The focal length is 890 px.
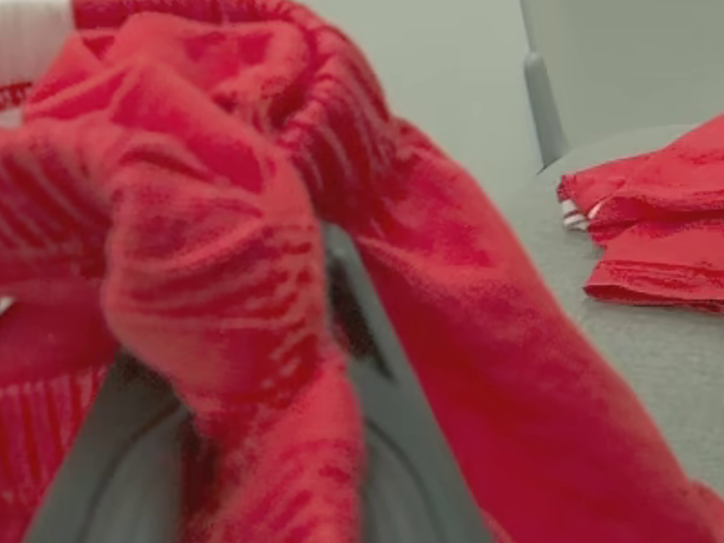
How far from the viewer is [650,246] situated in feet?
1.642

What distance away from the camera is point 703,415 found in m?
0.422

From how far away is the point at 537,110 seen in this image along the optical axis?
1.210 meters

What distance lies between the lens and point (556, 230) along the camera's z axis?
0.588m

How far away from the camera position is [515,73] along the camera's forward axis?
1165mm

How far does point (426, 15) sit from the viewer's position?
1.004 meters

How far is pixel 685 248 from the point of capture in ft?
1.601

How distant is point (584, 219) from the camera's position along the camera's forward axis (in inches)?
22.84

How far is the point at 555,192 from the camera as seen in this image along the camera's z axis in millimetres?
649
